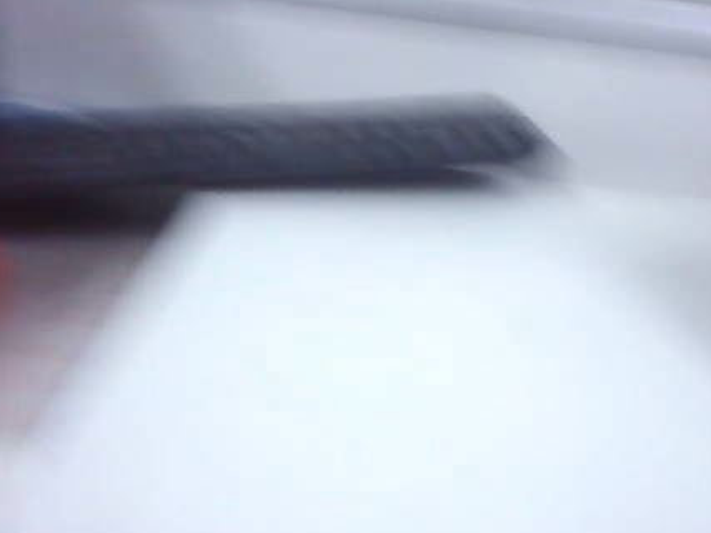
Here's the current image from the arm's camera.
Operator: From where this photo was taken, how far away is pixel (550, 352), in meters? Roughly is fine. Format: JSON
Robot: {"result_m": 0.36}
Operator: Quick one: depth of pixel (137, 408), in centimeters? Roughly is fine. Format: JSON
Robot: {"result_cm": 31}
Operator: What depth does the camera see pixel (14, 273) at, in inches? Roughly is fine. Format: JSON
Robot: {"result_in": 19}
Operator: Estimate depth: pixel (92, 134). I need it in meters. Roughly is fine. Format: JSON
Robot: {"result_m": 0.52}
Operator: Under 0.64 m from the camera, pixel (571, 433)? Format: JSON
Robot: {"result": true}
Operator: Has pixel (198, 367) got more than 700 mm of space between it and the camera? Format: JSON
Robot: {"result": false}
